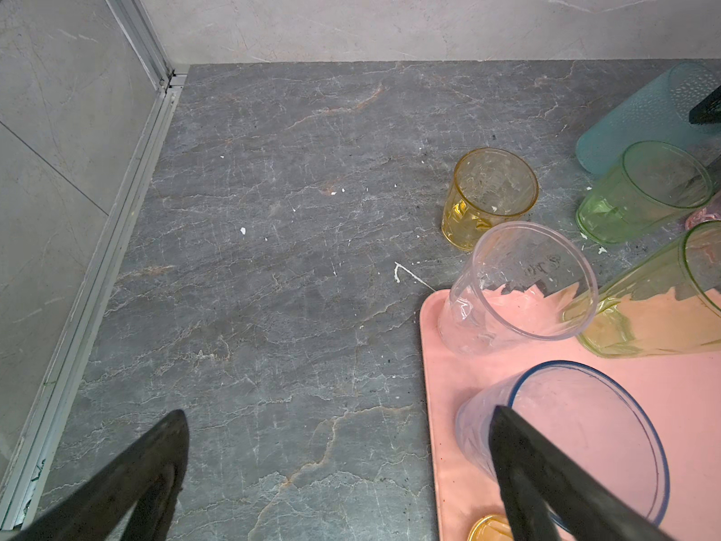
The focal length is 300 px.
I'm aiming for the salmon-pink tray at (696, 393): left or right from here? right
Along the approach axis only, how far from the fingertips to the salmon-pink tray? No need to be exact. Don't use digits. fifteen centimetres
